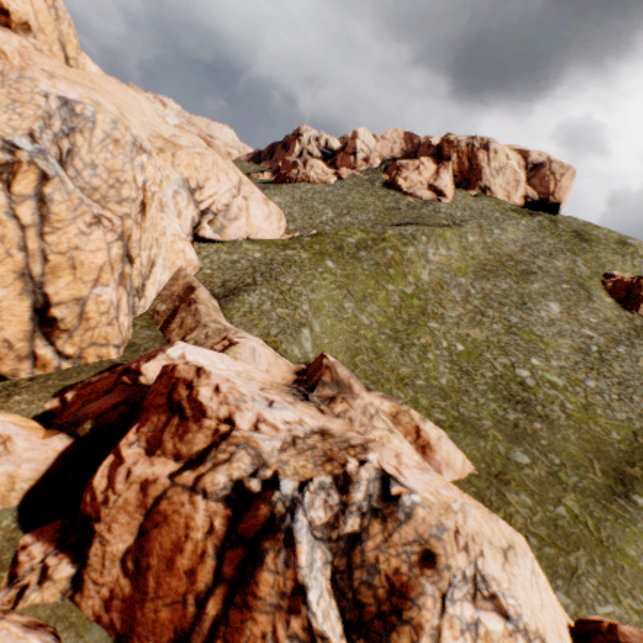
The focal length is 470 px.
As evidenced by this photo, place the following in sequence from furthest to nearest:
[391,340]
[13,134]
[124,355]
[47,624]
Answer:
[391,340] → [124,355] → [13,134] → [47,624]

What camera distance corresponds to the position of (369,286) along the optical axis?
46315mm

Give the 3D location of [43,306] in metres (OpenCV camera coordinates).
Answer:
(-14.55, -0.80, 23.79)

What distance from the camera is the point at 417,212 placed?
78.3 metres

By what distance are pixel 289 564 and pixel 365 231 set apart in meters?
46.3

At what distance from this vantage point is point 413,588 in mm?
13751

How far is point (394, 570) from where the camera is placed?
1414cm

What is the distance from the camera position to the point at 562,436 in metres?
33.8

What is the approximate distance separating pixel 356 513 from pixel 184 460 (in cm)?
634

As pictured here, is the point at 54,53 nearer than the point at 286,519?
No

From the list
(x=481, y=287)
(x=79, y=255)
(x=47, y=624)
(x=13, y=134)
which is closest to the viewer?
(x=47, y=624)

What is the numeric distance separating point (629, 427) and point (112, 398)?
3678cm

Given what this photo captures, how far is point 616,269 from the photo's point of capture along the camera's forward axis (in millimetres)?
74154

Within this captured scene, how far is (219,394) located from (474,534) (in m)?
10.1

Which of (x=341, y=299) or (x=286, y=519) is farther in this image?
(x=341, y=299)

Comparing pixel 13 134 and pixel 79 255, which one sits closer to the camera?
pixel 13 134

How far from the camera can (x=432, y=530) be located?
14663mm

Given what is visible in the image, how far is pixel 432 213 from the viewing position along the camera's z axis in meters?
78.2

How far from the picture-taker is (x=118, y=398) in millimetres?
21387

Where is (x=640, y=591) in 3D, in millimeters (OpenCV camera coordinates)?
(14533, 12254, 22434)

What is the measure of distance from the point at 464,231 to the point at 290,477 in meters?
61.1

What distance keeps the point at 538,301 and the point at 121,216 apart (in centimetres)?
4764

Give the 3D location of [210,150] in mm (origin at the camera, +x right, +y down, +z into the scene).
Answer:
(-11294, -17379, 46232)
